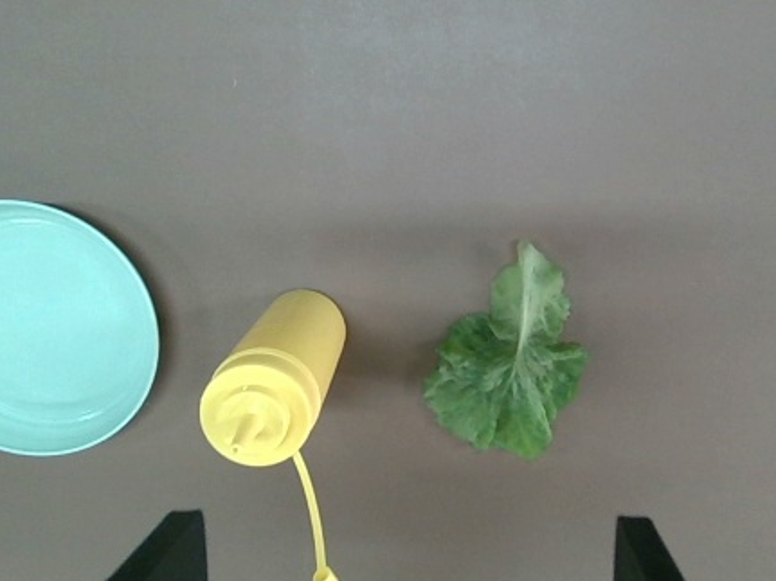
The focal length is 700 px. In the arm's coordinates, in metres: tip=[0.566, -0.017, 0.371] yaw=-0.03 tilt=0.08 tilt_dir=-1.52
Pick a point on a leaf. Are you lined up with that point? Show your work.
Leaf: at (505, 378)
Spot straight below the gripper: (441, 258)
Offset right in the image ≈ 0.048 m
Offset up in the image ≈ -0.093 m
Image right, in the arm's axes = (cos(yaw), sin(yaw)) = (cos(-0.03), sin(-0.03)) = (1.000, -0.030)
Image up, in the arm's axes = (-sin(yaw), cos(yaw)) = (0.030, 1.000)
Move = offset right × image right + offset up × image up = 0.048 × (1.000, -0.030) + (-0.093) × (0.030, 1.000) = (0.045, -0.094) m
New position = tip + move = (0.566, -0.017) + (0.045, -0.094) = (0.611, -0.111) m
Length of the move = √(0.045² + (-0.094)²) = 0.104 m
Lined up (within 0.02 m)? 0.104 ≥ 0.02, so no
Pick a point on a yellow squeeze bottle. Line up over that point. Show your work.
Yellow squeeze bottle: at (261, 402)
Spot straight below the gripper: (441, 258)
Offset right in the image ≈ -0.096 m
Offset up in the image ≈ -0.049 m
Image right, in the arm's axes = (cos(yaw), sin(yaw)) = (cos(-0.03), sin(-0.03)) = (1.000, -0.030)
Image up, in the arm's axes = (-sin(yaw), cos(yaw)) = (0.030, 1.000)
Move = offset right × image right + offset up × image up = -0.096 × (1.000, -0.030) + (-0.049) × (0.030, 1.000) = (-0.097, -0.046) m
New position = tip + move = (0.566, -0.017) + (-0.097, -0.046) = (0.469, -0.063) m
Length of the move = √((-0.097)² + (-0.046)²) = 0.107 m
Already lined up (within 0.02 m)? 0.107 ≥ 0.02, so no
